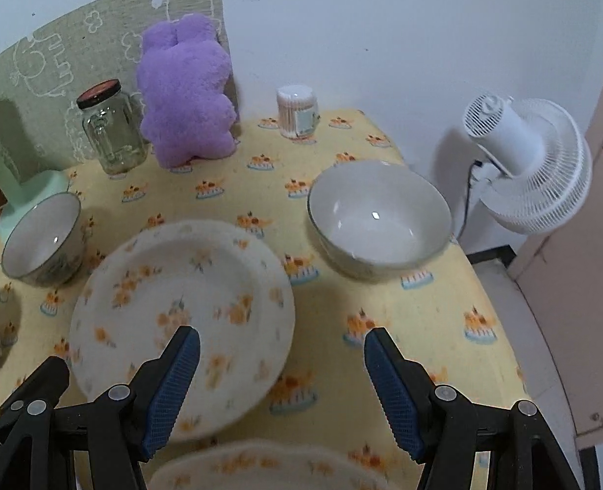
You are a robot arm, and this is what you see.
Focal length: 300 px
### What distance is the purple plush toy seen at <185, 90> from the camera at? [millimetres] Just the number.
334

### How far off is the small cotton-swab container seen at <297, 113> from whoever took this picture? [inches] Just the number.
16.0

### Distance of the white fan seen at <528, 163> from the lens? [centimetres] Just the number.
42.5

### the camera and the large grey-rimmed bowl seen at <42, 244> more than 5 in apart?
yep

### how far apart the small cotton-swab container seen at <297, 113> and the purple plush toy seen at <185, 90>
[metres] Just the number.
0.161

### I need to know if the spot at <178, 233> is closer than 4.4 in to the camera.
nope

